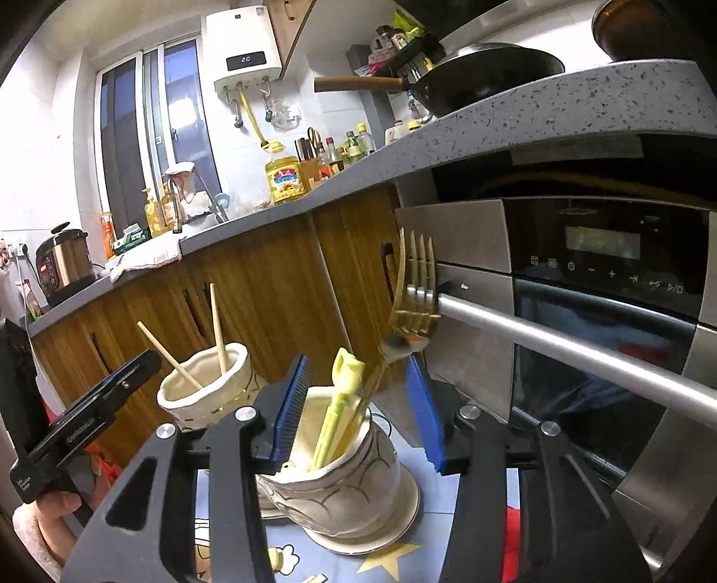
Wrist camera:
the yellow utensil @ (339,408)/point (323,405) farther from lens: Point (323,405).
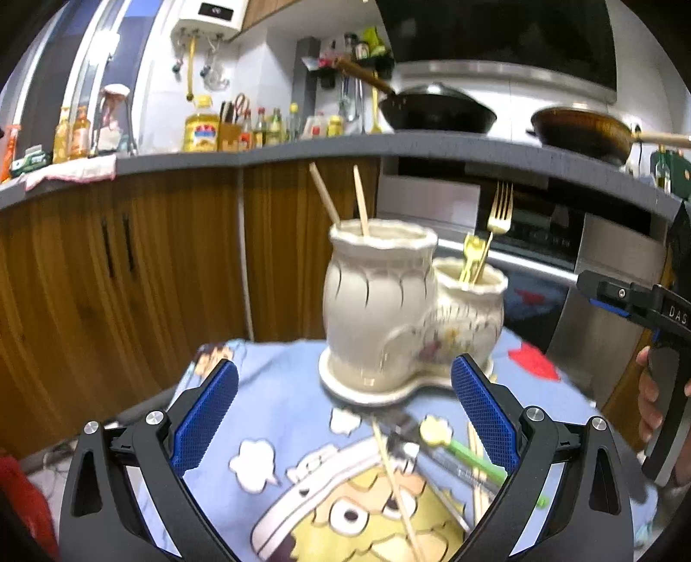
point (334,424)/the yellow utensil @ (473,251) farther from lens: The yellow utensil @ (473,251).
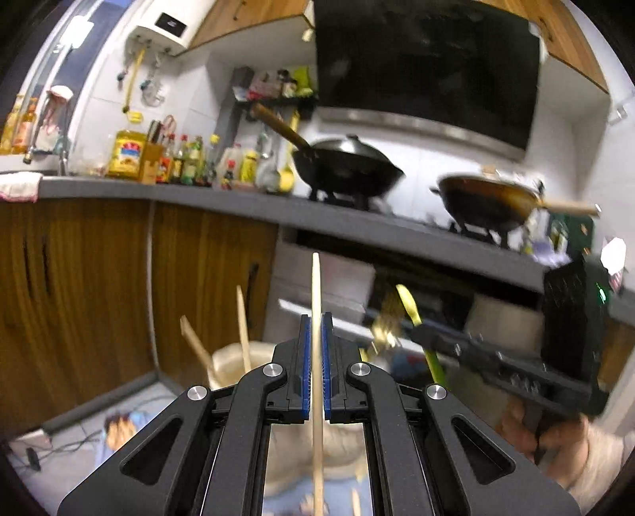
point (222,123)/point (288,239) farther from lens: Point (222,123).
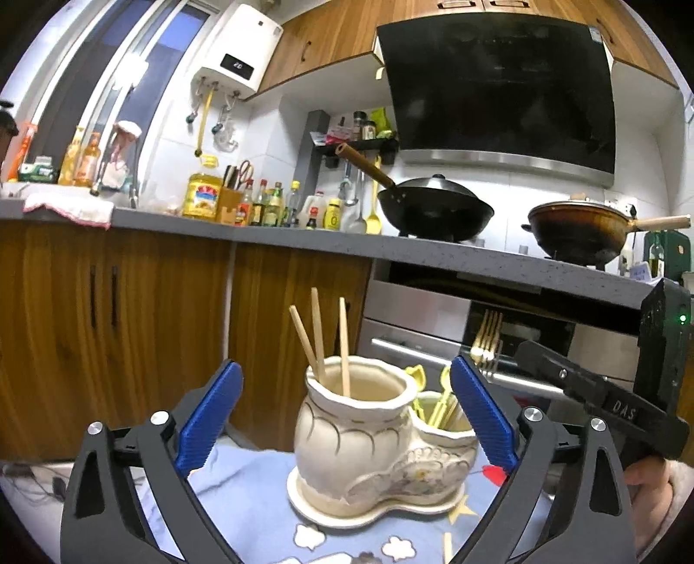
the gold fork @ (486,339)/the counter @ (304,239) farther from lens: The counter.
